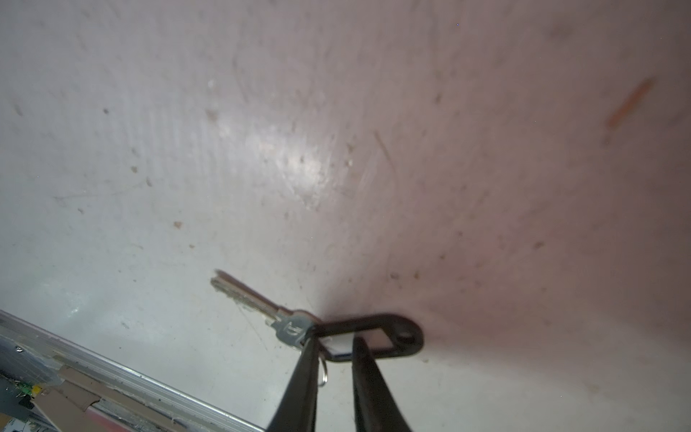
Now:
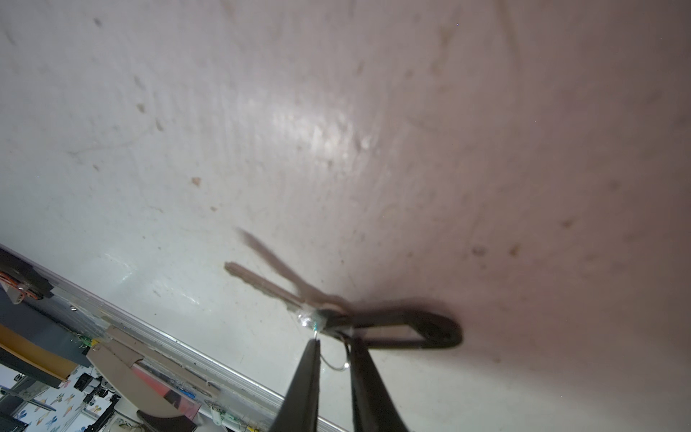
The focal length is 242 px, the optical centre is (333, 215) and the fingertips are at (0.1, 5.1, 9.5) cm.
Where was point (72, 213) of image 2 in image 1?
[43, 249]
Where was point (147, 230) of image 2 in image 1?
[124, 265]
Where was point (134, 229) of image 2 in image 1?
[111, 263]
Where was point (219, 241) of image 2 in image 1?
[194, 273]
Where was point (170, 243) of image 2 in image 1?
[146, 275]
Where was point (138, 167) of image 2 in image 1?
[124, 212]
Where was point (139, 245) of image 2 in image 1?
[113, 278]
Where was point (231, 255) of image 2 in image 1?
[205, 284]
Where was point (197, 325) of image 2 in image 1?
[166, 356]
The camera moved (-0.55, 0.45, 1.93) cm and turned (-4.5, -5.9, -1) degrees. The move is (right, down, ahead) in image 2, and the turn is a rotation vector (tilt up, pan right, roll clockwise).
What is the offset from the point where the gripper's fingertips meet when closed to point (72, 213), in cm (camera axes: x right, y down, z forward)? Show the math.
Match in image 1: (43, 249)
Lens distortion: small
Corrected for the turn = (43, 249) rotated by (4.5, 5.9, 1) degrees = (98, 223)
Parallax in x = 98 - 72 = 26 px
Pixels from centre = 98 - 333 = -235 px
Depth = (focal length * move right - pixels from centre * move ahead) / parallax = (242 * (-0.55) - (-235) * 1.93) / 26 = (-133.1 - (-453.55)) / 26 = 320.45 / 26 = 12.3 cm
Right of the camera = (x - centre x) * depth / focal length = (72 - 333) * 12.3 / 242 = -13.3 cm
Down from the camera = (y - centre y) * depth / focal length = (213 - 215) * 12.3 / 242 = -0.1 cm
Offset = (right, down, depth) - fingertips = (-13.3, -0.1, 12.3) - (0.1, 5.1, 9.5) = (-13.4, -5.2, 2.8) cm
Between the fingers? no
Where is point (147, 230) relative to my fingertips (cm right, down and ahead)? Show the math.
Match in image 1: (124, 265)
Lens distortion: small
Corrected for the turn = (124, 265) rotated by (4.5, 5.9, 1) degrees = (166, 239)
Parallax in x = 166 - 147 = 19 px
Pixels from centre = 166 - 333 = -167 px
Depth = (focal length * move right - pixels from centre * move ahead) / parallax = (242 * (-0.55) - (-167) * 1.93) / 19 = (-133.1 - (-322.31)) / 19 = 189.21 / 19 = 10.0 cm
Right of the camera = (x - centre x) * depth / focal length = (147 - 333) * 10.0 / 242 = -7.7 cm
Down from the camera = (y - centre y) * depth / focal length = (230 - 215) * 10.0 / 242 = 0.6 cm
Offset = (right, down, depth) - fingertips = (-7.7, 0.6, 10.0) - (0.1, 5.1, 9.5) = (-7.8, -4.5, 0.5) cm
Between the fingers? no
